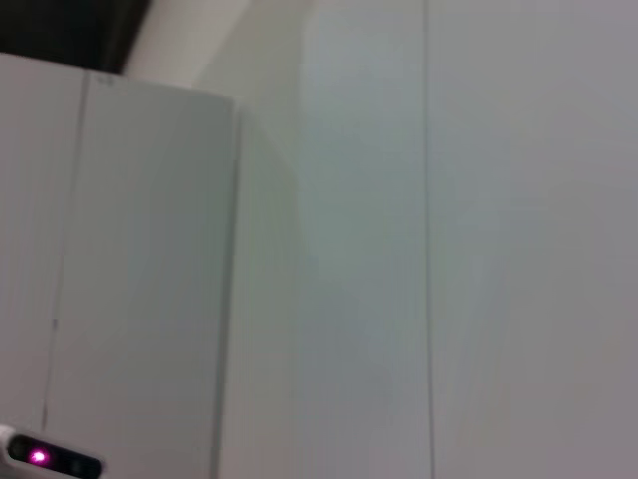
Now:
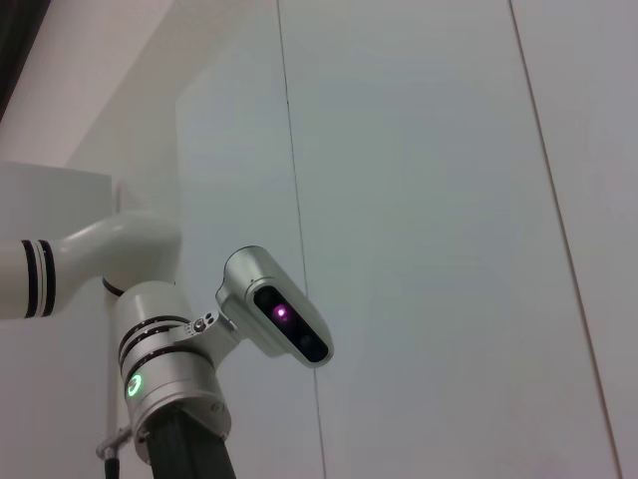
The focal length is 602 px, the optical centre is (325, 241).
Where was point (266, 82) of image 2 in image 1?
out of view
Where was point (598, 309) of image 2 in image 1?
out of view
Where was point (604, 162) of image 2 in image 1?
out of view
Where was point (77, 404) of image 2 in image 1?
[187, 317]
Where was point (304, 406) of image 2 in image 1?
[413, 354]
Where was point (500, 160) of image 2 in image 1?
out of view
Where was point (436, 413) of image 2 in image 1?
[570, 387]
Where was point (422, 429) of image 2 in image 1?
[550, 402]
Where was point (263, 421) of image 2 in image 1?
[367, 362]
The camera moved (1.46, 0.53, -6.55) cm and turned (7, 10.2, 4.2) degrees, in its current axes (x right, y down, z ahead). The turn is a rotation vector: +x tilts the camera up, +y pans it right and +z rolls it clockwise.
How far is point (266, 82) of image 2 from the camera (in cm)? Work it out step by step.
Match in image 1: out of view, so can't triangulate
Depth ~ 81.5 cm
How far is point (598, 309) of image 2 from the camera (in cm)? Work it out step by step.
Match in image 1: out of view, so can't triangulate
Depth ~ 45.5 cm
